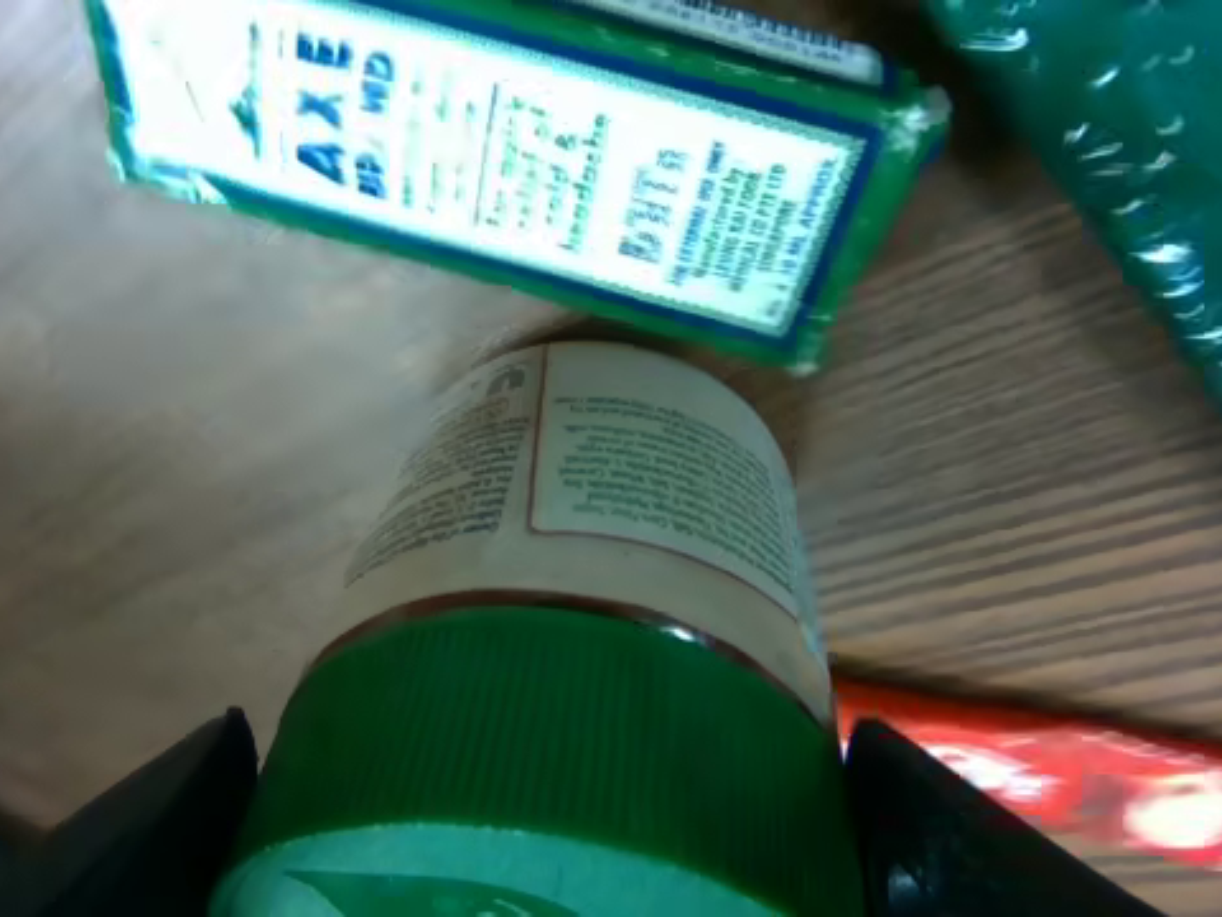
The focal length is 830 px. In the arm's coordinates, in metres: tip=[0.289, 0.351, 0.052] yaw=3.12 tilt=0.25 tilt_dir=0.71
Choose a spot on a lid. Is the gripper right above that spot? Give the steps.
Lid: at (553, 762)
Where the gripper would land: (614, 454)
Gap right in the image ~ 0.004 m
Gap up in the image ~ 0.026 m, after correcting for the viewing angle (in raw pixels, the point is below the landing spot)
Image right, in the arm's axes = (cos(yaw), sin(yaw)) = (cos(3.12), sin(3.12)) = (-1.000, 0.022)
Image up, in the arm's axes = (-sin(yaw), cos(yaw)) = (-0.022, -1.000)
Move = gap right * image right + gap up * image up = 0.004 * (-1.000, 0.022) + 0.026 * (-0.022, -1.000) = (-0.005, -0.026) m
Target = tip + move = (0.289, 0.351) + (-0.005, -0.026) = (0.284, 0.325) m
Length of the move = sqrt((-0.005)**2 + (-0.026)**2) = 0.026 m
Lined up (within 0.02 m)? 0.026 >= 0.02, so no
